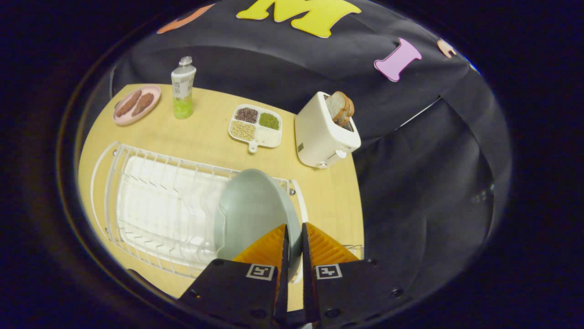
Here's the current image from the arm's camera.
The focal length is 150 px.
What is the distance between the camera and point (308, 93)? Reply in plain English.
Answer: Maybe 54.1 centimetres.
Point (385, 145) closer than 100 centimetres to the lens? Reply YES or NO.
Answer: YES
How far off is point (346, 267) from whoever took this picture? Reply in plain English.
Answer: 6.1 centimetres.
Verify: point (205, 132) has smaller depth from the camera than point (384, 171). Reply YES or NO.
Answer: YES
When you look at this photo, can you tell me which of the two, point (240, 111) or point (271, 253), is positioned farther away from the camera that took it? Reply in plain English.
Answer: The farther one is point (240, 111).
